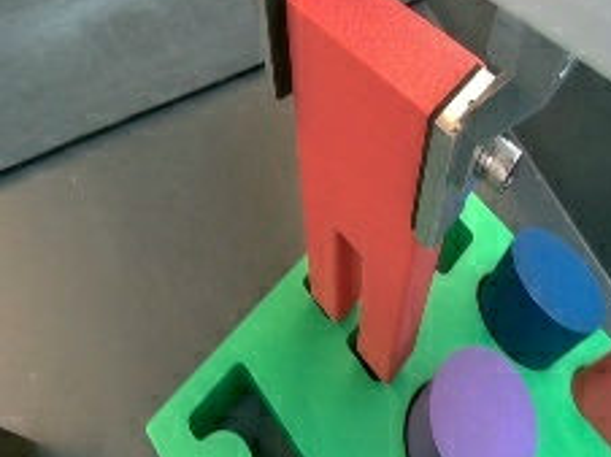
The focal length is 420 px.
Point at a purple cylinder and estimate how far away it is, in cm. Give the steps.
Position in the image: (471, 431)
Endpoints: (410, 445), (530, 405)
Span in the image = √((530 − 410)² + (445 − 405)²) = 126 px
Physical span ≈ 6.0 cm
Depth = focal length × physical span / span in the image = 420 × 6.0 / 126 = 20.0 cm
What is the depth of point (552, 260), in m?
0.225
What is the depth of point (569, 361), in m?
0.256
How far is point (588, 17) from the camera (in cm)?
6.7
